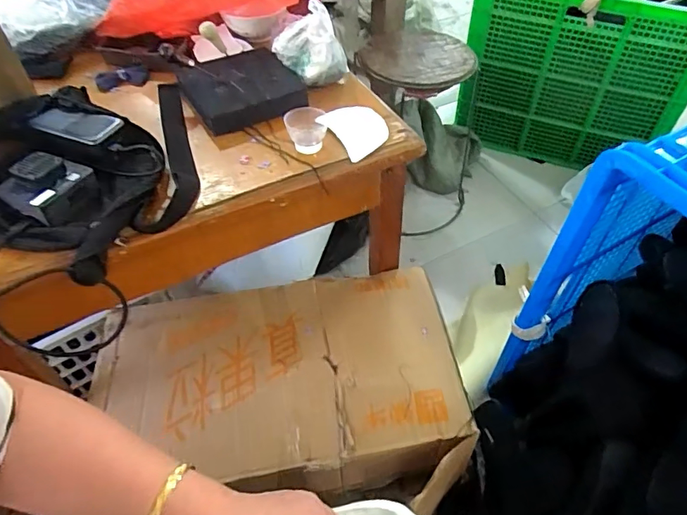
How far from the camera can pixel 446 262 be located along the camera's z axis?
125.0 centimetres

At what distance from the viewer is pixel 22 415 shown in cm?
39.0

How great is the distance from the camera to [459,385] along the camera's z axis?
73.6 cm

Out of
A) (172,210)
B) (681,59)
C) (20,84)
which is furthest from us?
(681,59)

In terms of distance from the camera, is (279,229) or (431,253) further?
(431,253)

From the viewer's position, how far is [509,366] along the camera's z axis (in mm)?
876

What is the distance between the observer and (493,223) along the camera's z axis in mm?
1324

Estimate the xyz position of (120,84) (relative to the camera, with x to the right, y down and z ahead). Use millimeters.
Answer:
(-339, -268, 766)

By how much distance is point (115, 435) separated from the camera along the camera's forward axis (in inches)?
15.98

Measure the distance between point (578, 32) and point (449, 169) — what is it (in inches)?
19.19

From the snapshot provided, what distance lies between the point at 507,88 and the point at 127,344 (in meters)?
1.207

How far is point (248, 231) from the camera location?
25.68 inches

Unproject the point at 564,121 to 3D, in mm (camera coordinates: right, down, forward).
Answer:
(673, -414, 1393)

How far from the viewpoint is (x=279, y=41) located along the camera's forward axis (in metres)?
0.668

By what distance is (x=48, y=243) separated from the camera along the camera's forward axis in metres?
0.546

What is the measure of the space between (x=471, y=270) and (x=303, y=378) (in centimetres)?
64.9

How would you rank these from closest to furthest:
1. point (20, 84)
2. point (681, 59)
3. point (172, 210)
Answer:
point (172, 210) → point (20, 84) → point (681, 59)

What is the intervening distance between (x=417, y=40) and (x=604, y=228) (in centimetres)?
69.1

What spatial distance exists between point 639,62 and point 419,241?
75.1cm

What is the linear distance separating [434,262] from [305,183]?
27.57 inches

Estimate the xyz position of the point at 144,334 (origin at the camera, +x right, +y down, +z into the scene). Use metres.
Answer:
(-0.315, 0.123, 0.811)

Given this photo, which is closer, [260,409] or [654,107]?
[260,409]

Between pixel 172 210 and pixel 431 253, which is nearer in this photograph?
pixel 172 210
